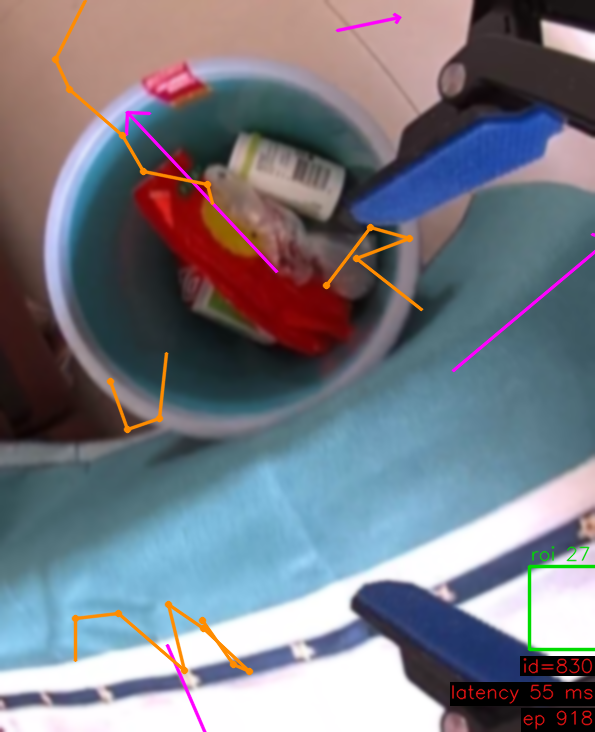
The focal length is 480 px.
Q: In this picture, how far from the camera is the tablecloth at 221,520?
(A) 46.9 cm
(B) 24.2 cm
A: (B) 24.2 cm
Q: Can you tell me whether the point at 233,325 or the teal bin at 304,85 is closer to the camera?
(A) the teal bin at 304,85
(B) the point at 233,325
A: (A) the teal bin at 304,85
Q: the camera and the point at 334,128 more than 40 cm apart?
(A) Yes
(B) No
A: (B) No
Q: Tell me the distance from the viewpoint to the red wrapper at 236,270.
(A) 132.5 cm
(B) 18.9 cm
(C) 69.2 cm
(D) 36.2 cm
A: (D) 36.2 cm
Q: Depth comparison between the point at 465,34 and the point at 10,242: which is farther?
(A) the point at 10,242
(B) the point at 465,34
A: (A) the point at 10,242
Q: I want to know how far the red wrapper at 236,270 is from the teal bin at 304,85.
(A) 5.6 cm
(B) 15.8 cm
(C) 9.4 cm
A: (B) 15.8 cm
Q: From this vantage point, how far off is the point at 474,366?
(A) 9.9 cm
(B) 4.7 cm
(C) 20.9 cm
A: (C) 20.9 cm
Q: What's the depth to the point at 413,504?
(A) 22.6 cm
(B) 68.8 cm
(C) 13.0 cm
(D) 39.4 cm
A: (A) 22.6 cm
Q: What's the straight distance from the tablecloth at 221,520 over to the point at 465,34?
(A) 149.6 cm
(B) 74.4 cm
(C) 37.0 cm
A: (B) 74.4 cm
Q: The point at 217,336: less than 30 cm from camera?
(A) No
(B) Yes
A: (A) No
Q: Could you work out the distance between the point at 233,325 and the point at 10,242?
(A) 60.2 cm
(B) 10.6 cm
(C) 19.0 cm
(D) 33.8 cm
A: (A) 60.2 cm
